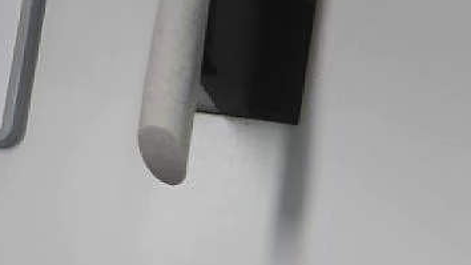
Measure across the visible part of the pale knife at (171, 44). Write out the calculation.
Physical size ≈ 2.2 cm
Endpoints: (152, 41), (203, 50)
Size in the image = √((203 − 152)² + (50 − 41)²) = 52 px
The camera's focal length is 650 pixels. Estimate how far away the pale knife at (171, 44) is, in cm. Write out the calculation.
Distance = focal length × physical size ÷ size in the image = 650 × 2.2 ÷ 52 = 27.5 cm
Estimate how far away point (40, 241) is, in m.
0.409
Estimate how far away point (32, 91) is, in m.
0.422
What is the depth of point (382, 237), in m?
0.400
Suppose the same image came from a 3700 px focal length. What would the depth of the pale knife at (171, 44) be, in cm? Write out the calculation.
Distance = focal length × physical size ÷ size in the image = 3700 × 2.2 ÷ 52 = 156.5 cm
